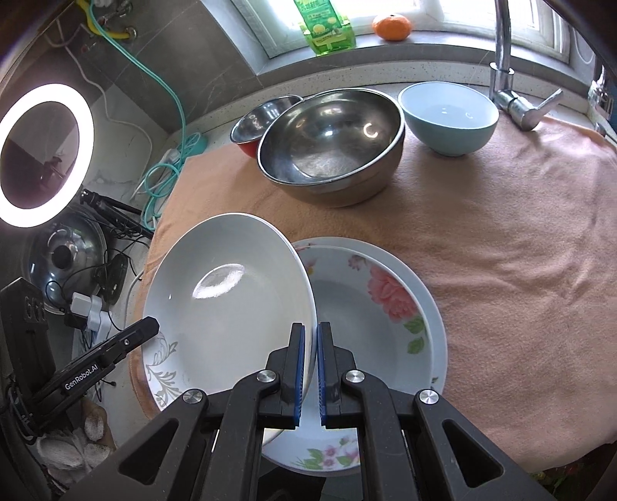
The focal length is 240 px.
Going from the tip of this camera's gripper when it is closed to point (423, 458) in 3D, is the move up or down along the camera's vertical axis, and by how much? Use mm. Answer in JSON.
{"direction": "down", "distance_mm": 18}

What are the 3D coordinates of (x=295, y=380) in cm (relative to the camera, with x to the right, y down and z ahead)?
(-0.5, 3.9, 7.6)

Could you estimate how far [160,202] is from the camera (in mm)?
486

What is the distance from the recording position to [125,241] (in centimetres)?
50.3

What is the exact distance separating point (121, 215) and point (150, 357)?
0.375 meters

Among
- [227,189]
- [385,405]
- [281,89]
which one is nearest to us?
[385,405]

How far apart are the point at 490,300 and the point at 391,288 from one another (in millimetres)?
95

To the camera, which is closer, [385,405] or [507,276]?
[385,405]

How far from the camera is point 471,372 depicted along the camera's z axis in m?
0.143

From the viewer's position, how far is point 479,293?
0.528 feet

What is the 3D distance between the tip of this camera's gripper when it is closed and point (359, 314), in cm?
6.7

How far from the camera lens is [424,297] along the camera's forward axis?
0.523 feet

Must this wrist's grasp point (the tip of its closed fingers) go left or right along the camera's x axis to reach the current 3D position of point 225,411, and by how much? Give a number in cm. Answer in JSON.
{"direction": "left", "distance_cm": 2.6}

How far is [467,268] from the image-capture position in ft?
0.566

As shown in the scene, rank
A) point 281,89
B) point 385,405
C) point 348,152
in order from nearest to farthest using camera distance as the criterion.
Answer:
point 385,405
point 348,152
point 281,89

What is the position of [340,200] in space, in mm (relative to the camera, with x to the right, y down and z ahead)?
(26, -58, 198)

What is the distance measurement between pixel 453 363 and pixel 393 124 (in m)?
0.211

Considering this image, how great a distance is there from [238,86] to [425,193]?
0.482 meters

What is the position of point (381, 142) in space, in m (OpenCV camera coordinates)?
(0.067, -0.118, 0.195)

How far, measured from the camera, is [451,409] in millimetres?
55

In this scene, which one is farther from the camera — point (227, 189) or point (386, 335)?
point (227, 189)

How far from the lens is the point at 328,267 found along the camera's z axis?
0.188 m

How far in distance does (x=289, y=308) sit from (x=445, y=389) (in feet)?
0.454

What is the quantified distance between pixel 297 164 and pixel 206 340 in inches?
7.43

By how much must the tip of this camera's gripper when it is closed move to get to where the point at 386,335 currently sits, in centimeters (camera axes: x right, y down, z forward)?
(5.5, 1.4, 3.5)

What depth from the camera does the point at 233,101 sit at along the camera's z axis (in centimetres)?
44.6

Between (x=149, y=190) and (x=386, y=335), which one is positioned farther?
(x=149, y=190)
